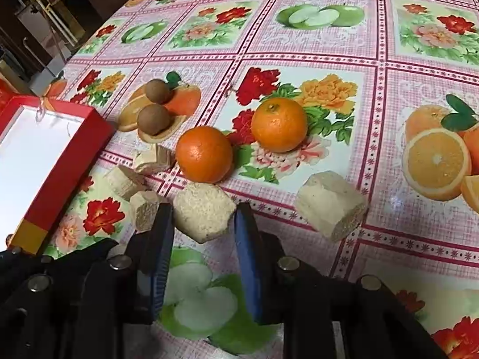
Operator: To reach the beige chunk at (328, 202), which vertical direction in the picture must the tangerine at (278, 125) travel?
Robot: down
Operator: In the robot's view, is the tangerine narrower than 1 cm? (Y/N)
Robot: N
